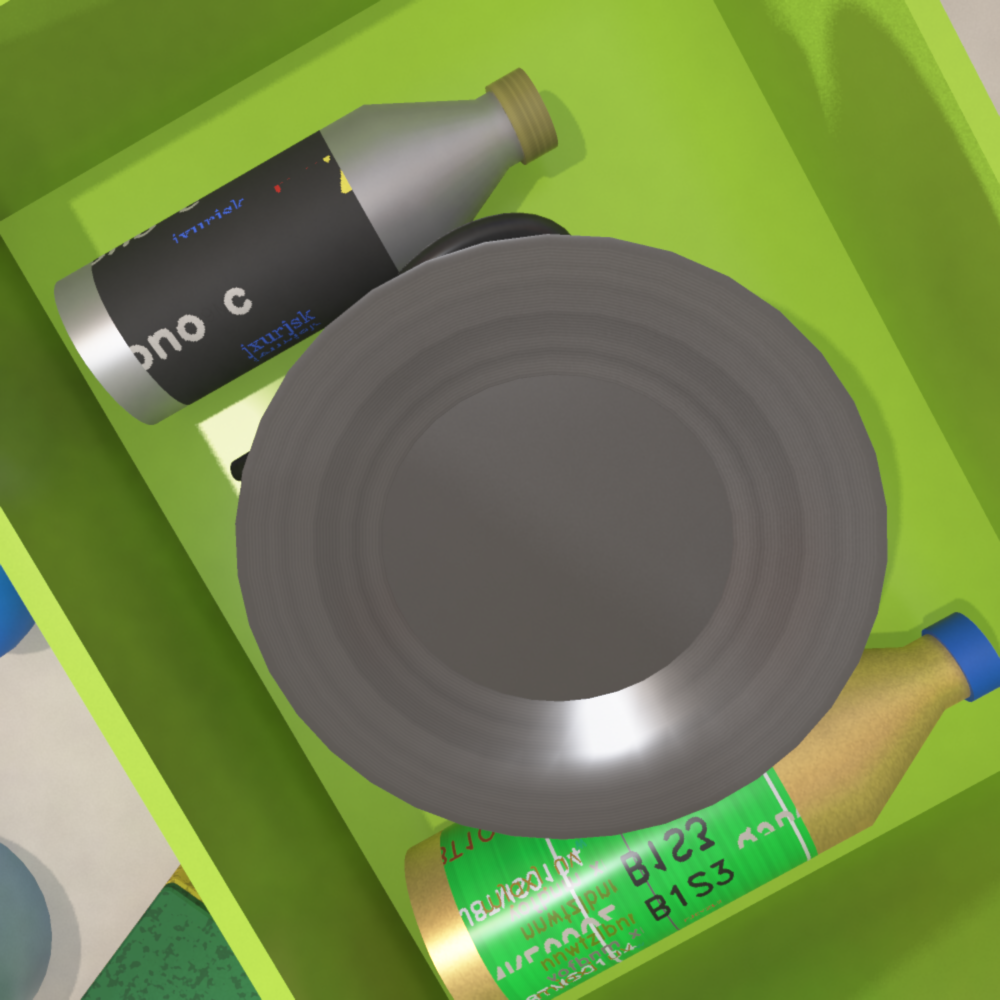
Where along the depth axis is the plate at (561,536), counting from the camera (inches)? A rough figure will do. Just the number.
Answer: 12
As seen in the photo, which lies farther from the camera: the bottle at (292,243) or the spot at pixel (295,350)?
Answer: spot at pixel (295,350)
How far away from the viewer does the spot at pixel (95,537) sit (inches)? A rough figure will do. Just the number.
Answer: 13
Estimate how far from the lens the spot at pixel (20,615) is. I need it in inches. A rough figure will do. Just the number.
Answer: 14
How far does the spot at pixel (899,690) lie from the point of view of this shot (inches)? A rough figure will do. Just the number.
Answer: 14
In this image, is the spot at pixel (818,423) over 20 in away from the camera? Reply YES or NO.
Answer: NO
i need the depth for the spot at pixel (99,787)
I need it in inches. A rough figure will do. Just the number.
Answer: 16
